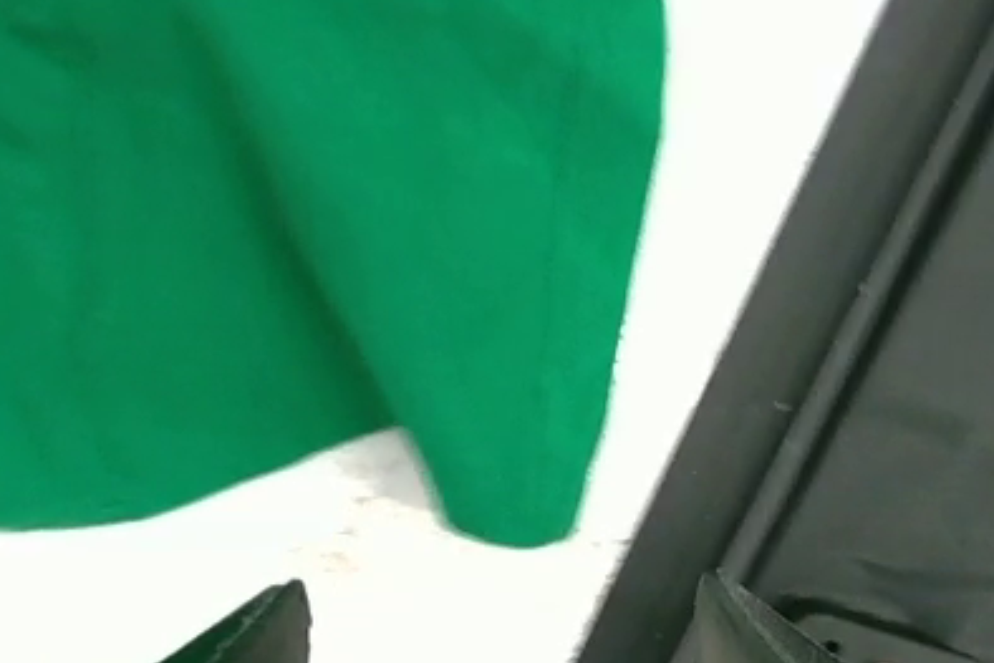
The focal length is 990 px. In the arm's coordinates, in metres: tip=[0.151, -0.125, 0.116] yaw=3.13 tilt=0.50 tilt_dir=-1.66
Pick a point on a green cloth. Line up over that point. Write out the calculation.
Green cloth: at (117, 187)
Spot straight below the gripper: (485, 404)
Gap right in the image ≈ -0.081 m
Gap up in the image ≈ 0.052 m
Image right, in the arm's axes = (cos(yaw), sin(yaw)) = (cos(3.13), sin(3.13)) = (-1.000, 0.012)
Image up, in the arm's axes = (-sin(yaw), cos(yaw)) = (-0.012, -1.000)
Move = gap right × image right + gap up × image up = -0.081 × (-1.000, 0.012) + 0.052 × (-0.012, -1.000) = (0.080, -0.053) m
New position = tip + move = (0.151, -0.125) + (0.080, -0.053) = (0.231, -0.178) m
Distance to move = √(0.080² + (-0.053)²) = 0.096 m
Lined up to begin with (within 0.02 m)? 0.096 ≥ 0.02, so no
